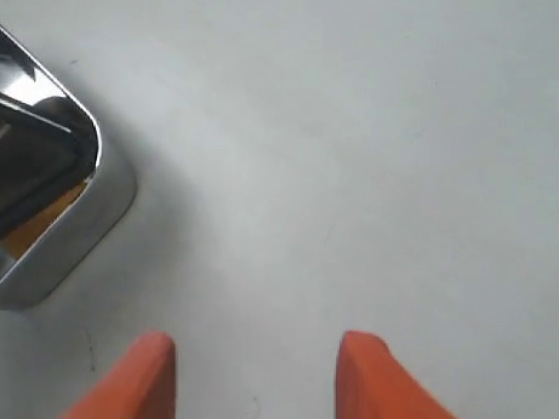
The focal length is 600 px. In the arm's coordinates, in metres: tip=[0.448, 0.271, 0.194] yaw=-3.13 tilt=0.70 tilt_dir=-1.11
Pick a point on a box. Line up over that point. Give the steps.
Box: at (85, 235)
Going straight down, the gripper lands at: (393, 380)
Offset right in the picture ~ -0.187 m
Offset up in the picture ~ 0.086 m
Picture right, in the arm's axes = (cos(yaw), sin(yaw)) = (cos(-3.13), sin(-3.13)) = (-1.000, -0.012)
Picture up, in the arm's axes = (-sin(yaw), cos(yaw)) = (0.012, -1.000)
Move = offset right * picture right + offset up * picture up = -0.187 * (-1.000, -0.012) + 0.086 * (0.012, -1.000) = (0.188, -0.084) m
Target = tip + move = (0.448, 0.271) + (0.188, -0.084) = (0.636, 0.187) m
Distance to move = sqrt(0.188**2 + (-0.084)**2) = 0.206 m
Lined up already (within 0.02 m)? 0.206 >= 0.02, so no
